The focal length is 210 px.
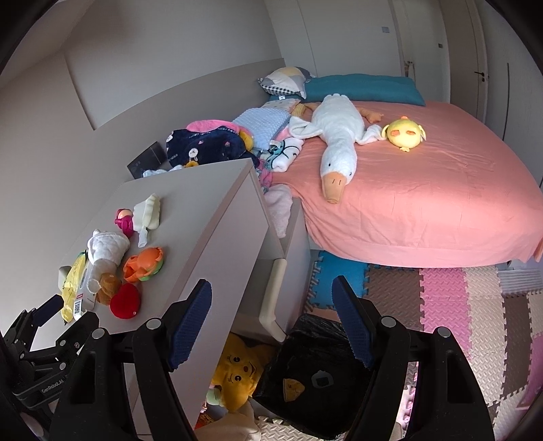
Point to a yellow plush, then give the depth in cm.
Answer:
[238, 377], 64.8 cm

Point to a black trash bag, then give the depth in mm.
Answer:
[316,366], 662 mm

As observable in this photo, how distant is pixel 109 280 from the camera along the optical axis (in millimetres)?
201

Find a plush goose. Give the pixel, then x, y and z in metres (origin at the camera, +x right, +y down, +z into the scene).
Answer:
(336, 146), at (0.244, -0.309, 0.714)

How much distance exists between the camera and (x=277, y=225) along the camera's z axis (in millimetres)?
656

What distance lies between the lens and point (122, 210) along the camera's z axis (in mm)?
322

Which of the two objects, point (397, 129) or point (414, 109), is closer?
point (397, 129)

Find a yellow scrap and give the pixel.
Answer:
(292, 388)

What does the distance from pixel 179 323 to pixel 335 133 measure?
2.971 feet

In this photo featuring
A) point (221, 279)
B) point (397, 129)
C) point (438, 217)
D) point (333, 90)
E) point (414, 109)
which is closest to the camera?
point (221, 279)

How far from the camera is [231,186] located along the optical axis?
331 millimetres

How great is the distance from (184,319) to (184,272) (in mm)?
172

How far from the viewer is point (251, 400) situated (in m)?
0.637

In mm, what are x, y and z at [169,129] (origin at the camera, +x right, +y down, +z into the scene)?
(-423, -411, 723)

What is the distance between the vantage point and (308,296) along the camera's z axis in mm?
940

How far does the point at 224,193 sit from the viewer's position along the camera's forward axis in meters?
0.320

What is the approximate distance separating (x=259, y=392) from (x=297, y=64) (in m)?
3.087

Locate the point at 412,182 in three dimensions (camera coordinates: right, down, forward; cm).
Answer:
(52.3, -17.0, 63.3)

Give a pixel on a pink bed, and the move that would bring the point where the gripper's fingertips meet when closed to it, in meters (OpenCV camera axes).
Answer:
(424, 190), offset (0.561, -0.176, 0.475)

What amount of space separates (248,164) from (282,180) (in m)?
0.426

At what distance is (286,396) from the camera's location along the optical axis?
593mm

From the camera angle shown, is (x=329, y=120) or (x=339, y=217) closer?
(x=339, y=217)
